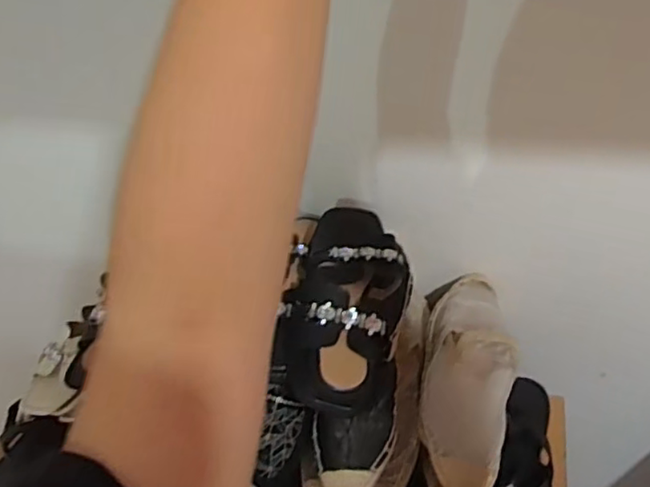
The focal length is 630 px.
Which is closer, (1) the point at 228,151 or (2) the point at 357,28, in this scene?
(1) the point at 228,151

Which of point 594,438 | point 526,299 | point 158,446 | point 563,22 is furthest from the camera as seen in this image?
point 594,438

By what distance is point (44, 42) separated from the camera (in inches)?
40.69

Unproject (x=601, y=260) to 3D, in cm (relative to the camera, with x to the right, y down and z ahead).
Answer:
(36.3, 2.3, 80.5)

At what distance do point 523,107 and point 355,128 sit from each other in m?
0.189

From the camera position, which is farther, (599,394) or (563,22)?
(599,394)

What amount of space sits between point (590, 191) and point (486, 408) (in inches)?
11.72

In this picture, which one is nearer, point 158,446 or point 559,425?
point 158,446

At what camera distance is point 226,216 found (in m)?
0.238

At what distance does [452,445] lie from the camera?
600mm

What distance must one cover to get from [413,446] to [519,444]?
19.6cm

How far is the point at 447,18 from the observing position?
0.622 metres

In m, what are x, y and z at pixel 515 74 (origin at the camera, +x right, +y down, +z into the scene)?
(0.197, -0.174, 0.640)

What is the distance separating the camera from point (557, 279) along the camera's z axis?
0.833 m

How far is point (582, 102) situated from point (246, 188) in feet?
1.730

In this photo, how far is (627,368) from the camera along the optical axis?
2.873 ft

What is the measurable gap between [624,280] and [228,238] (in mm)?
722

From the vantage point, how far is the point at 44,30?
1031 millimetres

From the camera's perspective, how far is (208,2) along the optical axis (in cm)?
22.8

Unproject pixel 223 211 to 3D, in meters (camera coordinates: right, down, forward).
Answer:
(-0.038, -0.012, 0.237)

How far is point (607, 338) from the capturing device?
866 mm

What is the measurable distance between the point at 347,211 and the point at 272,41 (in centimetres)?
54.2

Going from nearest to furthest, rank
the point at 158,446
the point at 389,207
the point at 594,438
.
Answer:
the point at 158,446 → the point at 389,207 → the point at 594,438
